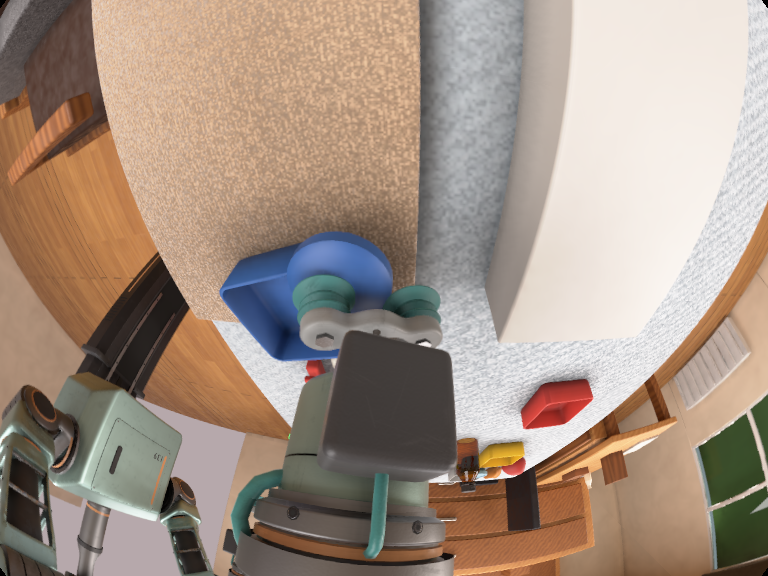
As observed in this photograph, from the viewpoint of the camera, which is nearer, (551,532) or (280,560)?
(280,560)

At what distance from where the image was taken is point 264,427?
3.408 meters

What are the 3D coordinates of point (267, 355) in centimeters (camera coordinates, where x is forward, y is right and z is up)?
(33.6, -14.8, -8.6)

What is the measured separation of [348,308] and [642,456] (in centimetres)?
474.6

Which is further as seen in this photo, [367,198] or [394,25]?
[367,198]

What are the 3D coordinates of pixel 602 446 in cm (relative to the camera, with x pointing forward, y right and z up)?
(120.1, 133.8, -97.1)

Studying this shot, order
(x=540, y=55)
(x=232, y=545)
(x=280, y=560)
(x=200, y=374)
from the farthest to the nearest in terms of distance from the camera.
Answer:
(x=200, y=374), (x=232, y=545), (x=540, y=55), (x=280, y=560)

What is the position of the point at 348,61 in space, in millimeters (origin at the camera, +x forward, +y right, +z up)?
(106, -17, 108)

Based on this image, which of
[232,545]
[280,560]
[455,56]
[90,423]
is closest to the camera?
[280,560]

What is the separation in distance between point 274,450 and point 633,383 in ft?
14.498

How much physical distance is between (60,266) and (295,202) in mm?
3663

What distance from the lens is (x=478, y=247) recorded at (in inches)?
8.14

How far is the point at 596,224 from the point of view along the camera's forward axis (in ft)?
0.389

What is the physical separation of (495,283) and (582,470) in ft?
8.071

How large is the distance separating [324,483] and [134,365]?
87.5 cm

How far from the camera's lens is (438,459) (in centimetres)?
5.6

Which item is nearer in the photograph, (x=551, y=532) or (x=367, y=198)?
(x=367, y=198)

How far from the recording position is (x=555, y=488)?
1.950 meters

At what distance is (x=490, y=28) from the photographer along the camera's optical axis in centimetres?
10.4

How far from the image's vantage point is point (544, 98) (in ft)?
0.330

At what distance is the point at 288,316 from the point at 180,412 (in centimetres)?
555.7

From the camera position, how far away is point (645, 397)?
2.434 metres

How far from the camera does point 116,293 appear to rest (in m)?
1.752
